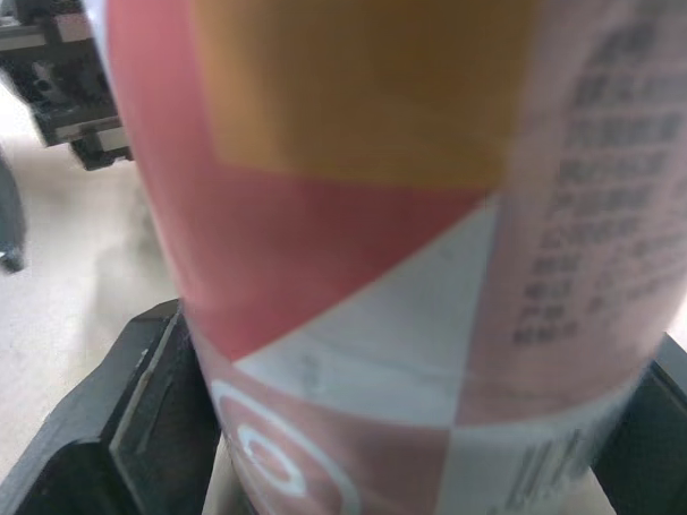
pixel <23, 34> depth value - 127 mm.
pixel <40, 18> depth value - 127 mm.
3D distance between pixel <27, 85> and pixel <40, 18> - 20 mm.
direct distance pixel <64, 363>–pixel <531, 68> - 131 mm.
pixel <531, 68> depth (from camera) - 36 mm.
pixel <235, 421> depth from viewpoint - 62 mm.
